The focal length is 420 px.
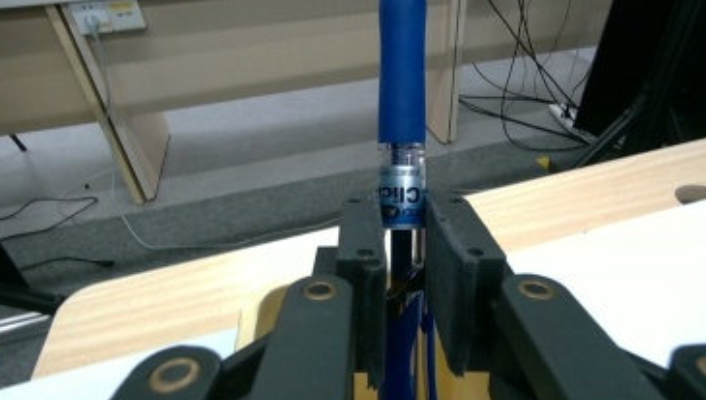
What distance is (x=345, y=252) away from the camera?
0.08 meters

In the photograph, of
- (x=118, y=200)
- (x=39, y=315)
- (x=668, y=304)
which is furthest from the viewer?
(x=118, y=200)

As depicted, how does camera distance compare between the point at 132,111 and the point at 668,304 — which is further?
the point at 132,111

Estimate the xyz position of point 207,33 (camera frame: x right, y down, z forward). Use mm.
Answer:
(-465, -535, 1356)

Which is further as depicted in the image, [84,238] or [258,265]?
[84,238]

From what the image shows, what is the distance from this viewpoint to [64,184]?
5.917 ft

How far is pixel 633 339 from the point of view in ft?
0.80

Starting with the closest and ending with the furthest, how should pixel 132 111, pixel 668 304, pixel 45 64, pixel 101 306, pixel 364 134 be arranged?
1. pixel 668 304
2. pixel 101 306
3. pixel 45 64
4. pixel 132 111
5. pixel 364 134

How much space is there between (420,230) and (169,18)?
145.9 centimetres

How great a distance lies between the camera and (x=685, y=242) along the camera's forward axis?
0.30 meters

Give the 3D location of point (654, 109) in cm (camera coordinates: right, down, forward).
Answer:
(89.2, -26.9, 119.8)

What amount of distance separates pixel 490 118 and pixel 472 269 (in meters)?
1.95

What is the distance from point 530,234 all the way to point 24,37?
1534 mm

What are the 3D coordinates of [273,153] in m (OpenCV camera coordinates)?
(-0.349, -0.206, 1.870)

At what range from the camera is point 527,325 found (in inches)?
2.35

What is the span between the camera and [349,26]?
142.2 centimetres

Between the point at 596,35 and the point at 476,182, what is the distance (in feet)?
2.49

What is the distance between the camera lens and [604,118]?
1355 millimetres

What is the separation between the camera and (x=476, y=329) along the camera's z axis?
75 millimetres

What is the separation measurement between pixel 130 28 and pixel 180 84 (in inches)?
8.65

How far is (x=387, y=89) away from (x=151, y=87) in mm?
1546

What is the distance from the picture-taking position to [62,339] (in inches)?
11.96

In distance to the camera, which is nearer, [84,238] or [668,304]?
[668,304]
